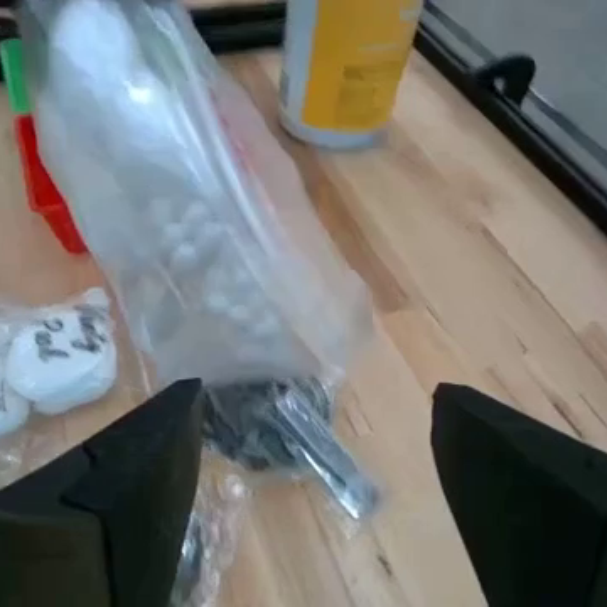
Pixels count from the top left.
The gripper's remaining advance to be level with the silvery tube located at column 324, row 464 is 6.4 in.
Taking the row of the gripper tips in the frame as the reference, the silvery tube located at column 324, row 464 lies below it.
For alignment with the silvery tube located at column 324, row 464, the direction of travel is right.
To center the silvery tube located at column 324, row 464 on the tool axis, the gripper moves 0.9 in right and 5.4 in down.
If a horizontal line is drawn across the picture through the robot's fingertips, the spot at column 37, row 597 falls below it.
